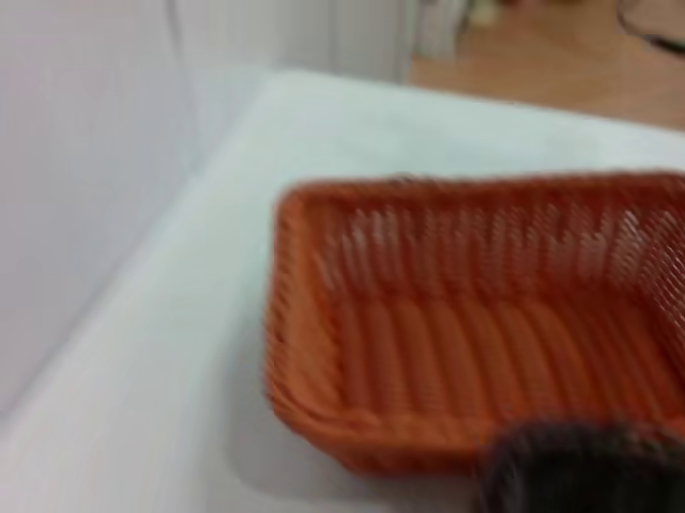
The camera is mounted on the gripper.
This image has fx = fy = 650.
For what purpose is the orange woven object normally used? It is normally used for holding or carrying items.
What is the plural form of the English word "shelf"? Shelves
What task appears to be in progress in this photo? Possibly approaching a basket
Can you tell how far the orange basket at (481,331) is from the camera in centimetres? 55.1
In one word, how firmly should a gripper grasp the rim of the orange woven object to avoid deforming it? Gently
